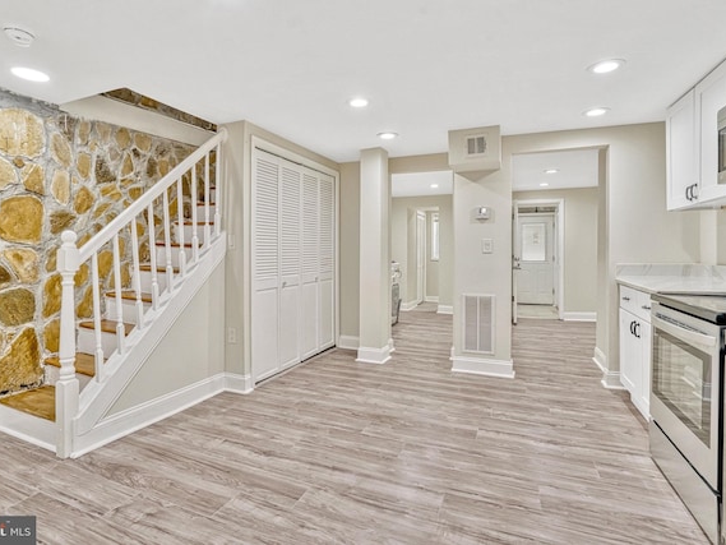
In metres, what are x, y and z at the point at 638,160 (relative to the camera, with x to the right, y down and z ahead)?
(2.36, -0.96, 3.51)

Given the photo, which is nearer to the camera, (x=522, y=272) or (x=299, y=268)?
(x=299, y=268)

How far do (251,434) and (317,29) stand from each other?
2386mm

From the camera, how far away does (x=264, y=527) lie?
1.72 meters

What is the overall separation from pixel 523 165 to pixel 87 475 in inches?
210

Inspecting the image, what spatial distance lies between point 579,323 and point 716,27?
543 cm

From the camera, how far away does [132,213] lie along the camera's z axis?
8.72 ft

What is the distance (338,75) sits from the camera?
2.57 meters

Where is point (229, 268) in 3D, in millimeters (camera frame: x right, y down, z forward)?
(-1150, -32, 3449)

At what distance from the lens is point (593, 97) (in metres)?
2.93

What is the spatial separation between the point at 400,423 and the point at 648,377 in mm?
1676

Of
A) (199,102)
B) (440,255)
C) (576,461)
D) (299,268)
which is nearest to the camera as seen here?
(576,461)

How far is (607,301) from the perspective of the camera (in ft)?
11.9

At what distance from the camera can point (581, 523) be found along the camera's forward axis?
5.76 ft

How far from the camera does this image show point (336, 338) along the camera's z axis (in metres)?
5.03

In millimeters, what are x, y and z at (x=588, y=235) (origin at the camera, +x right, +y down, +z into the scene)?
(3822, -626, 6933)

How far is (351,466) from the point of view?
2.22 m

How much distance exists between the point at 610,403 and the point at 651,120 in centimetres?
235

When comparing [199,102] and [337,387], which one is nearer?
[199,102]

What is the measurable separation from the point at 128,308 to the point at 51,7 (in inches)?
79.1

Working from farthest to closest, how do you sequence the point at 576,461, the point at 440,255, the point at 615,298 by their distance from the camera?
the point at 440,255 > the point at 615,298 > the point at 576,461

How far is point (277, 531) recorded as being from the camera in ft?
5.55

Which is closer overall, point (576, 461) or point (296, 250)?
point (576, 461)
